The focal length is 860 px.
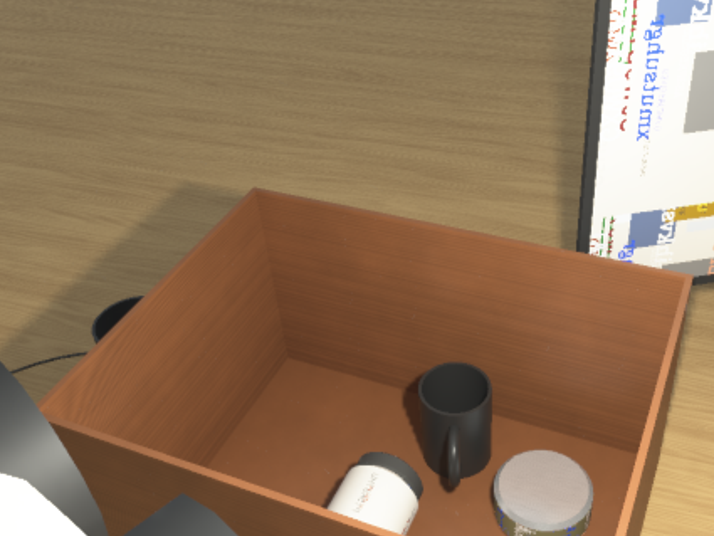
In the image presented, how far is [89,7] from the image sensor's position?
1.844 meters

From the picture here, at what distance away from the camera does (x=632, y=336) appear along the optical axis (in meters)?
0.711

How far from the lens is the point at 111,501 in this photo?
634mm

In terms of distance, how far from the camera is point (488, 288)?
0.750 m

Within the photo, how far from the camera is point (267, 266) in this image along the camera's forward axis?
85.8 cm

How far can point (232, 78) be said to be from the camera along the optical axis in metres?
1.513

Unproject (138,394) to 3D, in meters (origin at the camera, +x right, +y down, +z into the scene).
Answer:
(-0.177, 0.102, 0.710)

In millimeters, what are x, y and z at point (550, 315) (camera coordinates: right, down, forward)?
(167, 41, 737)

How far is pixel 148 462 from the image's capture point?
0.573 meters

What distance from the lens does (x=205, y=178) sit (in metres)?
1.255

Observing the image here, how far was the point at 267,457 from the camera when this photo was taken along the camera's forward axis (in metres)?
0.835

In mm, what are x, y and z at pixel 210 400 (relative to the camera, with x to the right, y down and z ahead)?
(-136, 124, 814)
